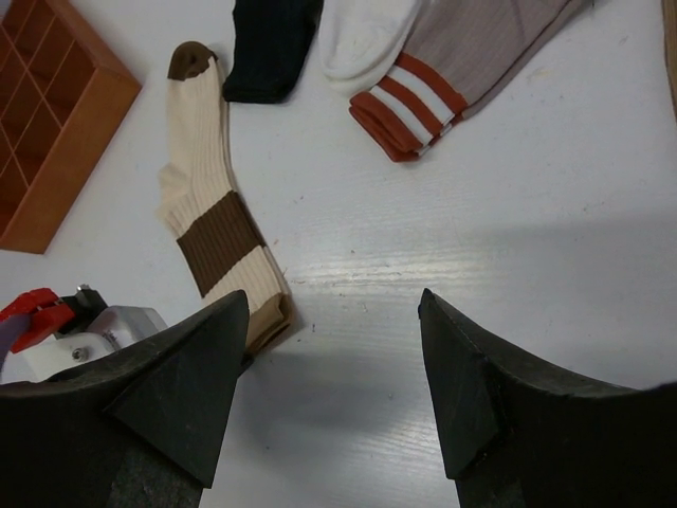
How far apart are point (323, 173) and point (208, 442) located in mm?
245

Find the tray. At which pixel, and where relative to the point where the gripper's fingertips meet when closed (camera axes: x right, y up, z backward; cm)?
[42,116], offset (-37.5, 18.7, -36.3)

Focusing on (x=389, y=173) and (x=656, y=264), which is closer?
(x=656, y=264)

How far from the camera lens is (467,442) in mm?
90

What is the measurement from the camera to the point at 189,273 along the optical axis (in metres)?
0.386

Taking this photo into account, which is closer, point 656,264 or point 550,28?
point 656,264

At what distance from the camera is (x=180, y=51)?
0.417 metres

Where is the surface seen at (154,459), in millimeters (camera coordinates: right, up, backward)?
(-37, -40, -80)

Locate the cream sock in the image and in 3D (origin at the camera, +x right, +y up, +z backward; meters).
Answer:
[207,201], at (-0.130, 0.047, -0.387)

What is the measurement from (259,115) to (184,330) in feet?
1.009

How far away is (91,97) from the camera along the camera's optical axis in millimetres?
455

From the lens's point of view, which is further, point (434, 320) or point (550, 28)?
point (550, 28)

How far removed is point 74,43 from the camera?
0.486m

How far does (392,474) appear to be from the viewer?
10.18 inches

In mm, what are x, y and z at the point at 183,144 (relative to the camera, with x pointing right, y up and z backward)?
(-168, 110, -424)

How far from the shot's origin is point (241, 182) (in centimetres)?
37.1

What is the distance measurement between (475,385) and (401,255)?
19.9 centimetres

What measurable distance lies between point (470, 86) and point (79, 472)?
27.6 cm

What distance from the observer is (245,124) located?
1.250ft
